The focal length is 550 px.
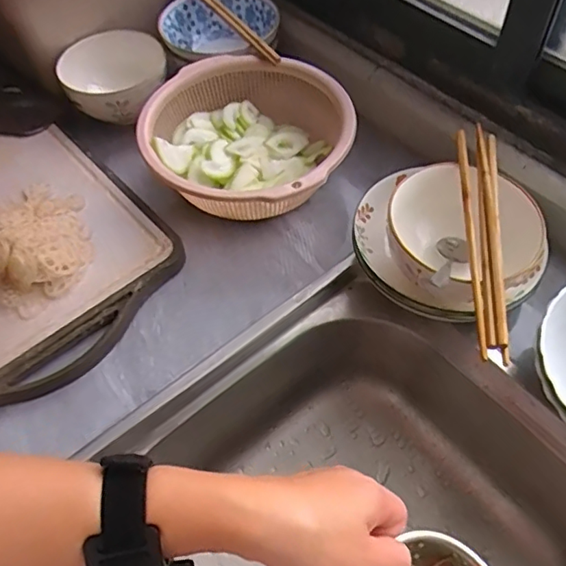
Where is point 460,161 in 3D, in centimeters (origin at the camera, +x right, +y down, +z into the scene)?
(15.8, -10.8, 49.1)

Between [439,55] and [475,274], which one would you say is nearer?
[475,274]

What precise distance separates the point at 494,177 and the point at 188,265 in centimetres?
30.0

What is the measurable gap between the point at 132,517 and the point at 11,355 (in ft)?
0.954

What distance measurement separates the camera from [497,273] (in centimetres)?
42.1

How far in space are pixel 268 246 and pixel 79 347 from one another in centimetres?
20.9

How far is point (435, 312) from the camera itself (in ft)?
1.564

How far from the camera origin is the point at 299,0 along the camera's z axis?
0.642 metres

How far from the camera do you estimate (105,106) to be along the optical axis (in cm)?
62.3

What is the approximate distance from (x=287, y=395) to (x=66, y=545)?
1.118 feet

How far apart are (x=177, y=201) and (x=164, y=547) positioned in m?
0.417

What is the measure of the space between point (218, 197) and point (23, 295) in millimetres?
207

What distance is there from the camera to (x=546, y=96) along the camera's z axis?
0.506 m

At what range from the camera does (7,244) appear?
51.5cm

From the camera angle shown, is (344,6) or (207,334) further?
(344,6)

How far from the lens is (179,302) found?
53.7cm

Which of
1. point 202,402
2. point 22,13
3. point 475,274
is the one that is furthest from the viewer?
point 22,13

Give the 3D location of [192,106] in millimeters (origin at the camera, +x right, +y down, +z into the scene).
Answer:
(-103, -202, 630)

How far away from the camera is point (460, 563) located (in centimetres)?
33.6

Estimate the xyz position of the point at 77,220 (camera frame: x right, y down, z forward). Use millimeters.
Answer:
(-211, -64, 566)

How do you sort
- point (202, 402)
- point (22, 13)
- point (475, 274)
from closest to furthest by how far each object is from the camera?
point (475, 274)
point (202, 402)
point (22, 13)

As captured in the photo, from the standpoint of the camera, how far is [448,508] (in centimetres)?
57.6

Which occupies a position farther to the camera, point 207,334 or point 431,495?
point 431,495
